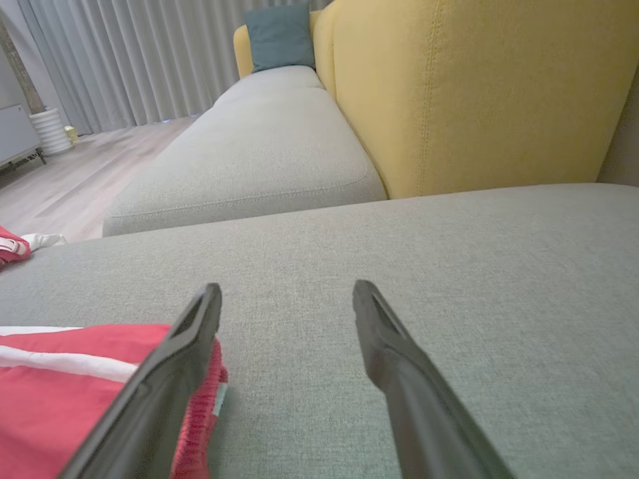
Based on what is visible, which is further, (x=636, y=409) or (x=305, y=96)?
(x=305, y=96)

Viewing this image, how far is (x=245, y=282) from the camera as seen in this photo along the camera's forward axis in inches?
11.22

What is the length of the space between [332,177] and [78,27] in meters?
3.862

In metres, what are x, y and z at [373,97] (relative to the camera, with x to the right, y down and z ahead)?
(0.108, -0.289, 0.709)

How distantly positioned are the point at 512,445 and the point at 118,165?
8.589 ft

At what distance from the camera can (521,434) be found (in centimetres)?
16.8

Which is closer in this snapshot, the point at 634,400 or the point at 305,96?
the point at 634,400

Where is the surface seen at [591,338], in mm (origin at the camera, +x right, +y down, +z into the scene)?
(169, 62, 214)

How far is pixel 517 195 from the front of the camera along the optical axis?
0.415m

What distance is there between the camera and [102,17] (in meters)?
2.986

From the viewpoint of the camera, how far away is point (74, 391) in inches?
7.14

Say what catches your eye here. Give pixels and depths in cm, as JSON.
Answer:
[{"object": "shorts", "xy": [9, 400], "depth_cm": 17.7}]

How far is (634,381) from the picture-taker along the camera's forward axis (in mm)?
187

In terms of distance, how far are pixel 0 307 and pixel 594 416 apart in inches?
19.25

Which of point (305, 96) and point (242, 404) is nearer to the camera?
point (242, 404)

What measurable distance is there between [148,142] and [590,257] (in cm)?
303.5

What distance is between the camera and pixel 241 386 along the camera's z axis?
197 mm

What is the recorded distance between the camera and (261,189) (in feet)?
1.939
